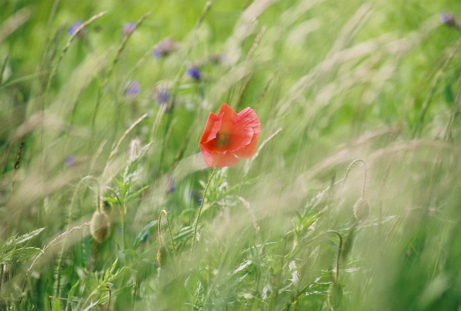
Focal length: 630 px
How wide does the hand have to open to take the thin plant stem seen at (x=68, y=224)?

Around 0.002 metres.

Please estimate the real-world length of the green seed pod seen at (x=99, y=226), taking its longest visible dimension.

Around 0.024 metres.

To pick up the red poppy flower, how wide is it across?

Around 0.050 metres.

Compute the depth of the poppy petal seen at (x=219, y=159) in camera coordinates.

Around 0.440 metres.

